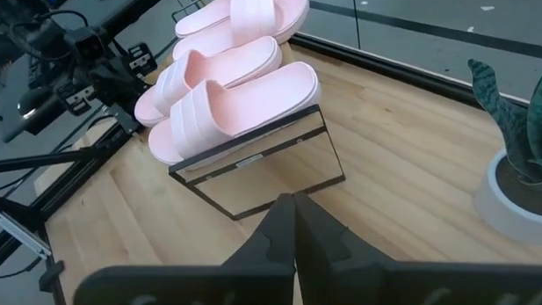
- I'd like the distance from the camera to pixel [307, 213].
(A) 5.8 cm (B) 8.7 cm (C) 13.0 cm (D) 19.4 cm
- B
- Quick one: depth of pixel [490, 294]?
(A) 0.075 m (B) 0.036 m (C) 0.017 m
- B
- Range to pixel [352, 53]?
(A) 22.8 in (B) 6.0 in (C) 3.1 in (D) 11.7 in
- A
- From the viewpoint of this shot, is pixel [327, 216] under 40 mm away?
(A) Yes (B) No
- B
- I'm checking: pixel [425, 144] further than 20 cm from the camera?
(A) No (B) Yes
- B
